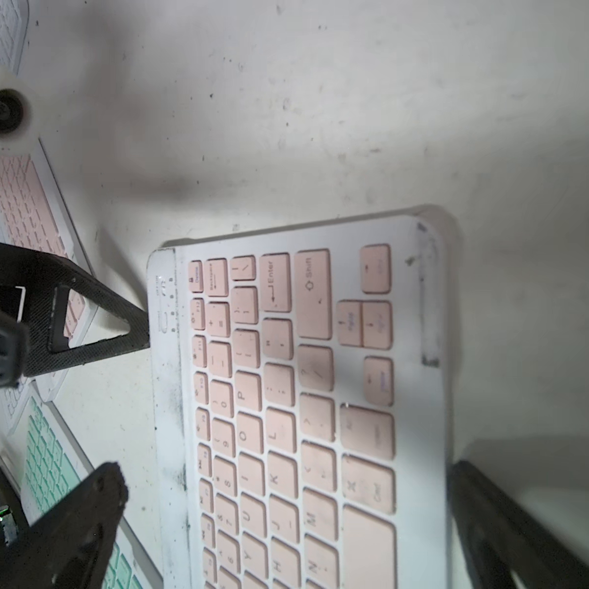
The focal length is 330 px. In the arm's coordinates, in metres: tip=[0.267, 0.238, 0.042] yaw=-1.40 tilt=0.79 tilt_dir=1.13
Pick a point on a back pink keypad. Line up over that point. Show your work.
Back pink keypad: at (294, 457)
Where the gripper would land: (340, 439)
Gap right in the picture: about -0.020 m
Gap up in the picture: about -0.013 m
Picture right, in the arm's axes = (cos(yaw), sin(yaw)) = (cos(-1.40), sin(-1.40)) = (0.170, -0.985)
Picture up, in the arm's axes = (-sin(yaw), cos(yaw)) = (0.985, 0.170)
Move = gap right * picture right + gap up * picture up = -0.020 * (0.170, -0.985) + (-0.013) * (0.985, 0.170) = (-0.016, 0.017) m
Goal = tip + move = (0.267, 0.238) + (-0.016, 0.017) = (0.251, 0.255) m
Distance to move = sqrt((-0.016)^2 + 0.017^2) = 0.023 m
Lined up before moving (within 0.02 m)? 0.023 >= 0.02, so no
